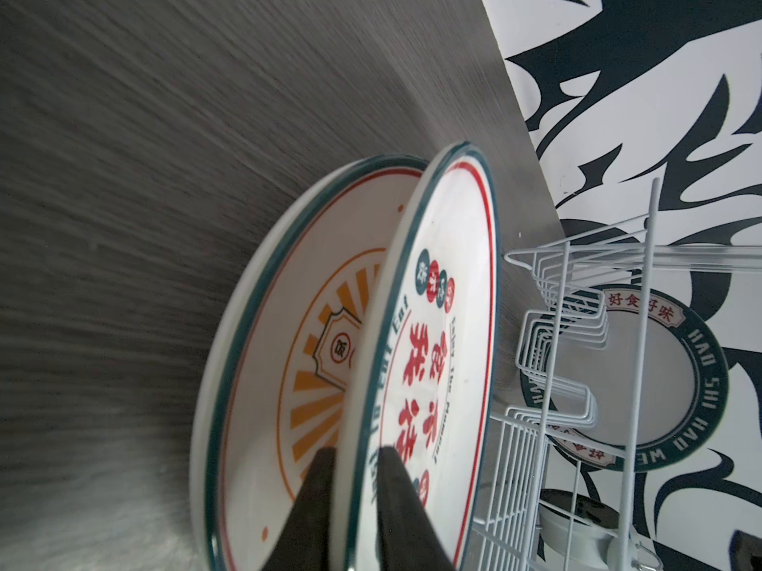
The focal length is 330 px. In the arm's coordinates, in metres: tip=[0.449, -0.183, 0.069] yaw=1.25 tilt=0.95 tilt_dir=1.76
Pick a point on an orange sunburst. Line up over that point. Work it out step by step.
Orange sunburst: pixel (310, 366)
Going straight down, the gripper lands at: (277, 429)
Gap right in the image ≈ 0.016 m
Gap up in the image ≈ 0.017 m
Image right, in the arm's axes = (cos(yaw), sin(yaw)) = (cos(1.25), sin(1.25)) = (0.315, 0.949)
Image up, in the arm's axes = (-sin(yaw), cos(yaw)) = (-0.949, 0.315)
Move = gap right · image right + gap up · image up = 0.016 · (0.315, 0.949) + 0.017 · (-0.949, 0.315) = (-0.011, 0.021) m
Goal = tip + move = (0.449, -0.183) + (-0.011, 0.021) = (0.438, -0.162) m
Length of the move = √((-0.011)² + 0.021²) = 0.024 m
Already lined up (within 0.02 m)? 0.024 ≥ 0.02, so no
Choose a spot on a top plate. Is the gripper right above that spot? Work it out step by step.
Top plate: pixel (447, 331)
Going straight down, the gripper lands at: (277, 429)
Gap right in the image ≈ 0.096 m
Gap up in the image ≈ 0.020 m
Image right, in the arm's axes = (cos(yaw), sin(yaw)) = (cos(1.25), sin(1.25)) = (0.315, 0.949)
Image up, in the arm's axes = (-sin(yaw), cos(yaw)) = (-0.949, 0.315)
Move = gap right · image right + gap up · image up = 0.096 · (0.315, 0.949) + 0.020 · (-0.949, 0.315) = (0.011, 0.097) m
Goal = tip + move = (0.449, -0.183) + (0.011, 0.097) = (0.460, -0.086) m
Length of the move = √(0.011² + 0.097²) = 0.098 m
Lined up (within 0.02 m)? 0.098 ≥ 0.02, so no
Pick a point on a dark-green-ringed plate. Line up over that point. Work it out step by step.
Dark-green-ringed plate: pixel (687, 380)
Going straight down, the gripper lands at: (277, 429)
Gap right in the image ≈ 0.349 m
Gap up in the image ≈ -0.048 m, ignoring height (the point only appears above the landing spot because of the viewpoint)
Image right, in the arm's axes = (cos(yaw), sin(yaw)) = (cos(1.25), sin(1.25)) = (0.315, 0.949)
Image up, in the arm's axes = (-sin(yaw), cos(yaw)) = (-0.949, 0.315)
Move = gap right · image right + gap up · image up = 0.349 · (0.315, 0.949) + (-0.048) · (-0.949, 0.315) = (0.155, 0.316) m
Goal = tip + move = (0.449, -0.183) + (0.155, 0.316) = (0.604, 0.133) m
Length of the move = √(0.155² + 0.316²) = 0.352 m
Already lined up (within 0.02 m)? 0.352 ≥ 0.02, so no
